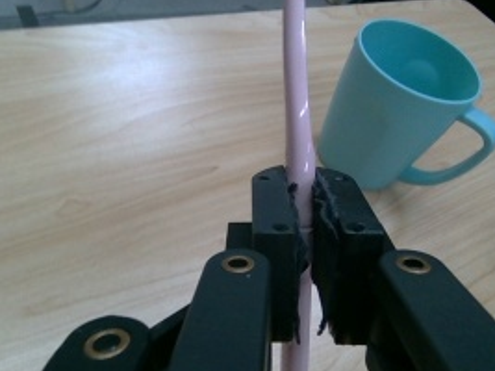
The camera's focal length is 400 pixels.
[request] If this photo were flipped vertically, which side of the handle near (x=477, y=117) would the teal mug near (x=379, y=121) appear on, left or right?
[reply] Left
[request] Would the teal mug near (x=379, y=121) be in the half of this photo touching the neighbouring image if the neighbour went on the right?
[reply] Yes
